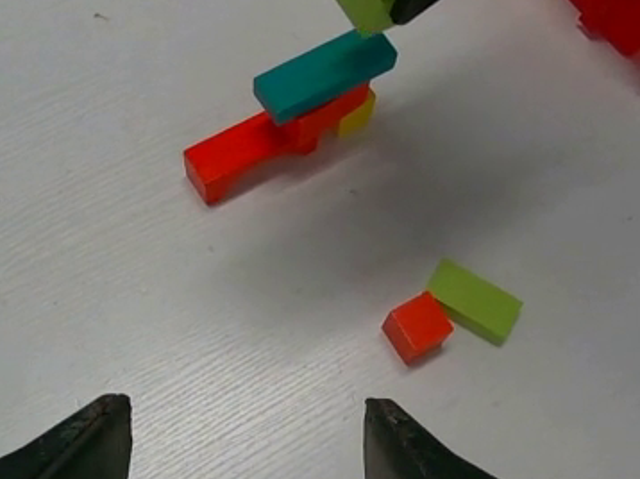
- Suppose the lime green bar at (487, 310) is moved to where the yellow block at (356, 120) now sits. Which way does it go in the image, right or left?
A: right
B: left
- B
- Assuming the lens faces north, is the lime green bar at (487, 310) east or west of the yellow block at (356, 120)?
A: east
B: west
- A
